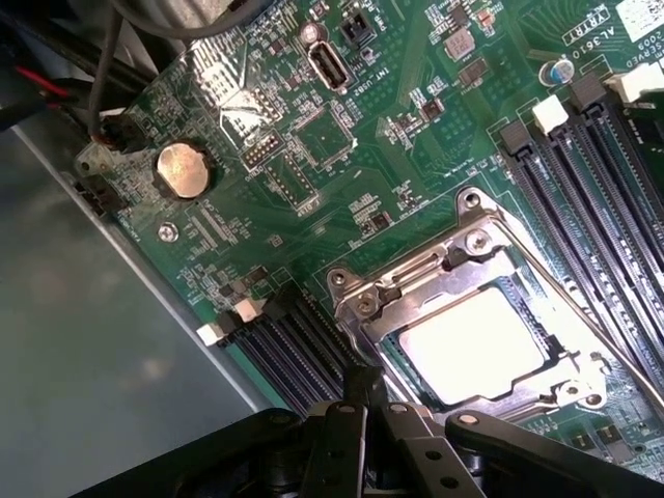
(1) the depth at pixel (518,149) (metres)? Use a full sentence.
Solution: Seen from the camera, pixel (518,149) lies at a depth of 0.117 metres.
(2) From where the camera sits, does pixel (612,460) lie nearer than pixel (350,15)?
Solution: no
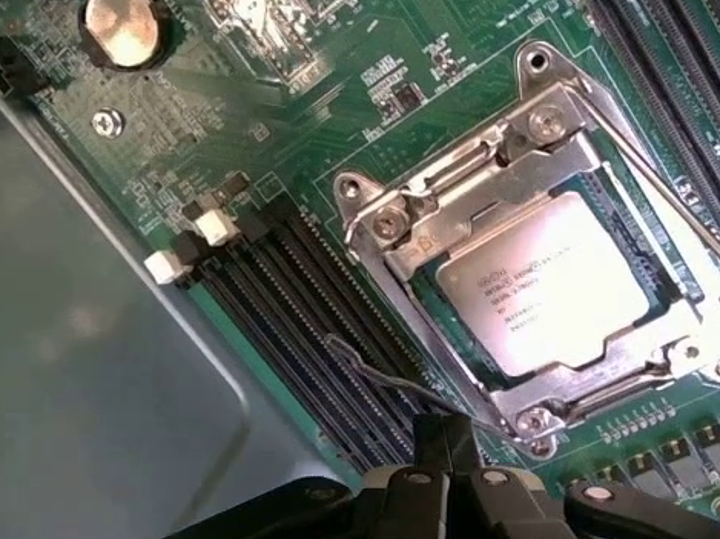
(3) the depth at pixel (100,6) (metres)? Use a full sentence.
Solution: Seen from the camera, pixel (100,6) lies at a depth of 0.152 metres.
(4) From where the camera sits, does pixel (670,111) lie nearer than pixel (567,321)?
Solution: yes
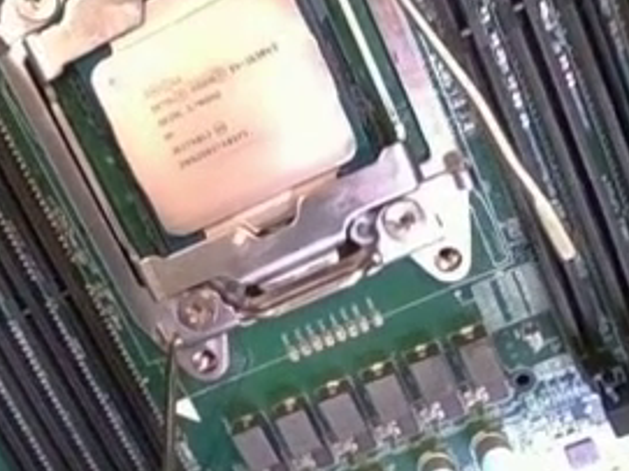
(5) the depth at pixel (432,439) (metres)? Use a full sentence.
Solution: Seen from the camera, pixel (432,439) lies at a depth of 0.205 metres.
